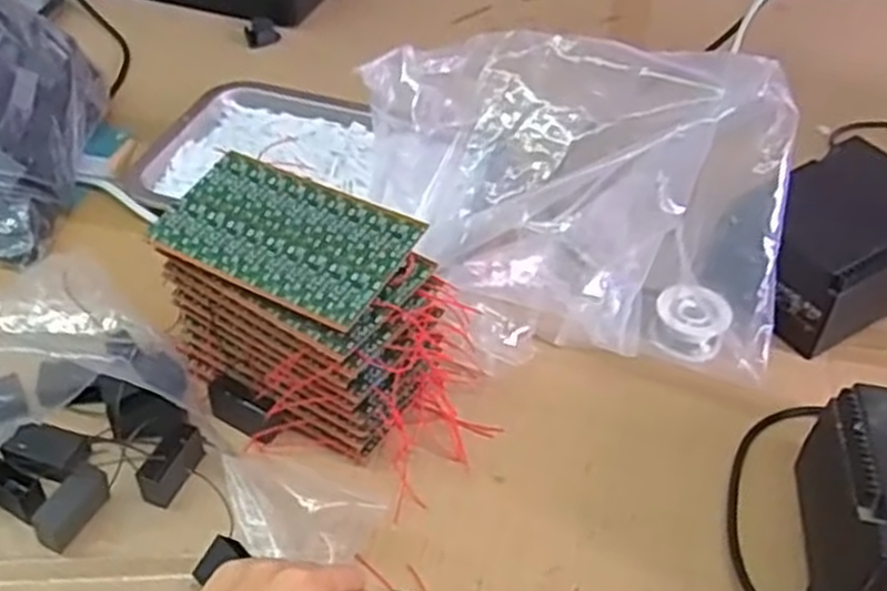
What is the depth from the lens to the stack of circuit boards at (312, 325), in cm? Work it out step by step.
Opposite edges: (153, 244), (430, 349)
True size across the view ≈ 19.7 cm
Size in pixels = √((430 - 153)² + (349 - 244)²) = 296 px
Focal length ≈ 880 px
Distance from the camera = focal length × true size / size in pixels = 880 × 19.7 / 296 = 58.6 cm
